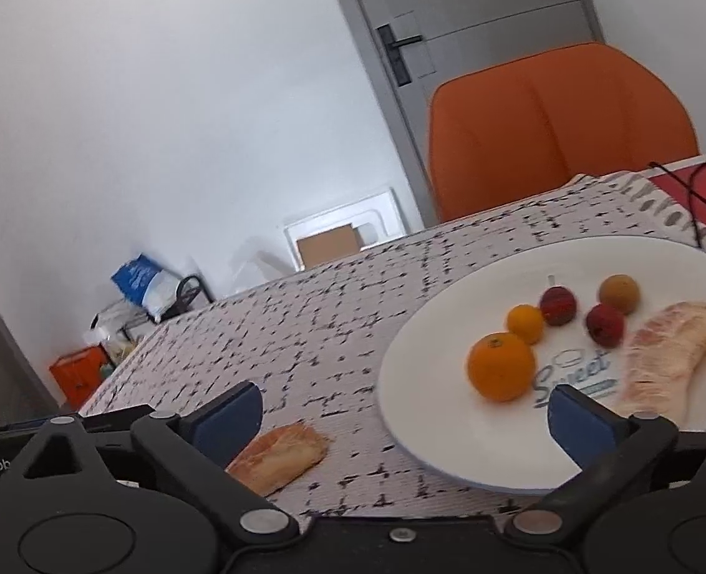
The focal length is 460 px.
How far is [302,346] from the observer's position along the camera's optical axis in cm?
39.5

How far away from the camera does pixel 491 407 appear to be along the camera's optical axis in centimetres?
23.8

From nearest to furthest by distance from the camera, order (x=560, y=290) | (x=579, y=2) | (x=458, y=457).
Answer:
1. (x=458, y=457)
2. (x=560, y=290)
3. (x=579, y=2)

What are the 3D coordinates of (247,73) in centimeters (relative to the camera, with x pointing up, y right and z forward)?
(81.3, -42.3, 163.0)

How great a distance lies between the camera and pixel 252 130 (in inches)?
67.93

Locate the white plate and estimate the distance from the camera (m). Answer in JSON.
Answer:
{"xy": [452, 463], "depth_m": 0.183}

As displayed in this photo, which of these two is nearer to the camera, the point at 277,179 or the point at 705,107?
the point at 705,107

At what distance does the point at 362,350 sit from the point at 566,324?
153 millimetres

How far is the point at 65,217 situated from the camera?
2.017 m

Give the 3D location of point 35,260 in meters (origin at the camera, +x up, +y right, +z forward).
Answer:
(0.133, -1.781, 2.154)

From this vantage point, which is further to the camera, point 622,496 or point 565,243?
point 565,243

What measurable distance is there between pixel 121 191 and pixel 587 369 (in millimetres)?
2123

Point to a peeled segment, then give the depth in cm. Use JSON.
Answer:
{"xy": [670, 357], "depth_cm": 18.1}

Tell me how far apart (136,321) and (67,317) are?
665 millimetres

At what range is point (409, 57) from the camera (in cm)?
150.4

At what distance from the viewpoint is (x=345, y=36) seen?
1.515m

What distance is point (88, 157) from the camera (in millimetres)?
1867

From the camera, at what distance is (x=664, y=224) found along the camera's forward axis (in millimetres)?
321

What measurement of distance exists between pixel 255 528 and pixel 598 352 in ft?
0.770
